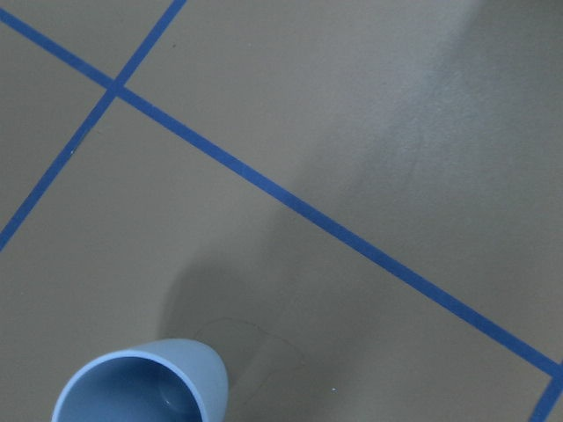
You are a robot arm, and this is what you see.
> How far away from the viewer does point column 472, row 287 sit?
28.7 centimeters
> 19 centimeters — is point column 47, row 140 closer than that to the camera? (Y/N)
N
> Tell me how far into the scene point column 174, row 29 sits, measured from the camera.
33.1 centimeters
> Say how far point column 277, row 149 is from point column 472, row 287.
17.4 centimeters
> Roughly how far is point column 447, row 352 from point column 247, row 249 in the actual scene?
15.9 centimeters
